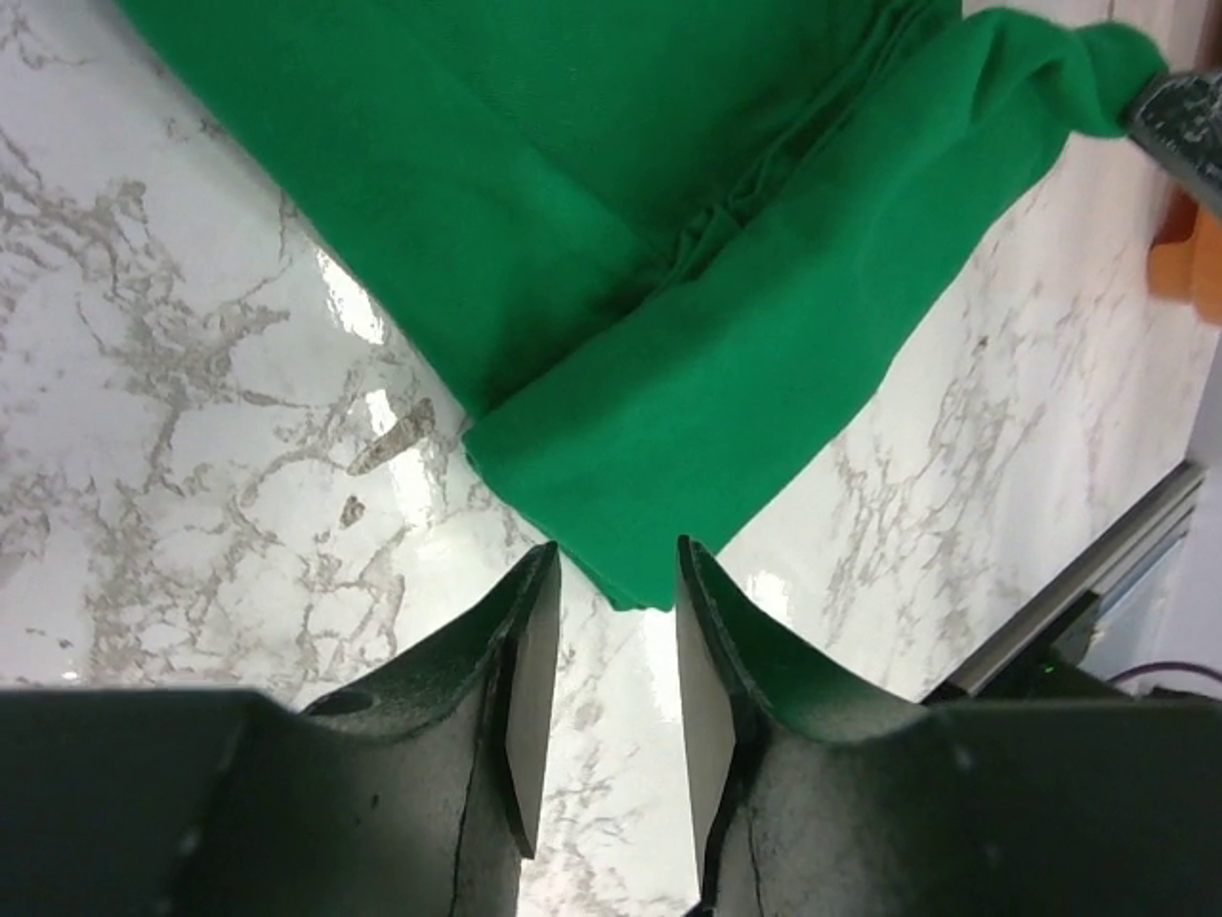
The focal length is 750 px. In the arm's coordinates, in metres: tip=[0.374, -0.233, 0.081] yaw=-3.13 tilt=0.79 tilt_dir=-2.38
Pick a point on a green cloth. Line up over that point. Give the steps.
Green cloth: at (659, 228)
Going straight down, the gripper lands at: (490, 473)
Gap right in the image ≈ 0.062 m
Gap up in the image ≈ 0.056 m
Image right, in the arm's axes = (cos(yaw), sin(yaw)) = (cos(-3.13), sin(-3.13)) = (-1.000, -0.012)
Image up, in the arm's axes = (-sin(yaw), cos(yaw)) = (0.012, -1.000)
Move = gap right × image right + gap up × image up = 0.062 × (-1.000, -0.012) + 0.056 × (0.012, -1.000) = (-0.061, -0.057) m
New position = tip + move = (0.374, -0.233) + (-0.061, -0.057) = (0.313, -0.290) m
Distance to move = √((-0.061)² + (-0.057)²) = 0.083 m
Lined up already (within 0.02 m)? 0.083 ≥ 0.02, so no
